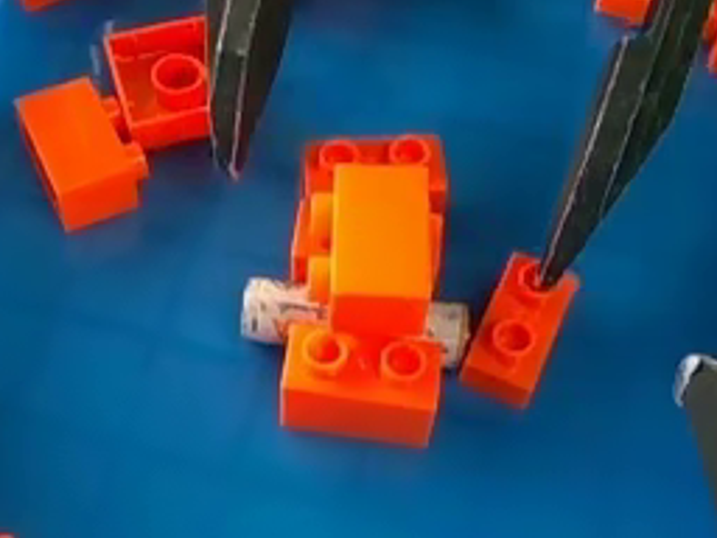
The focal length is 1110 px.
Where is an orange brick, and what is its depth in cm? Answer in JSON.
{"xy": [502, 365], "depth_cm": 22.0}
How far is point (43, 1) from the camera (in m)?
0.282
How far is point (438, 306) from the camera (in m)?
0.223
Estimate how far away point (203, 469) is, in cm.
22.1
